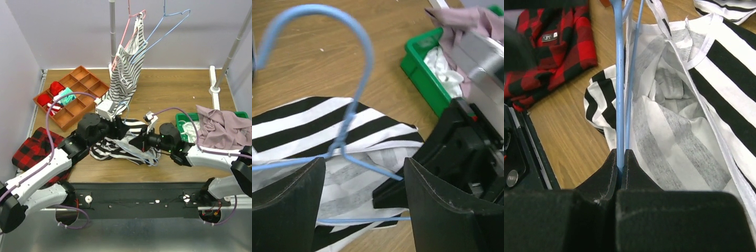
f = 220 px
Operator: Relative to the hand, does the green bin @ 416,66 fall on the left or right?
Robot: Right.
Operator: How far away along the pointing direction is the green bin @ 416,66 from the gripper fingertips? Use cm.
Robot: Approximately 28.5 centimetres.
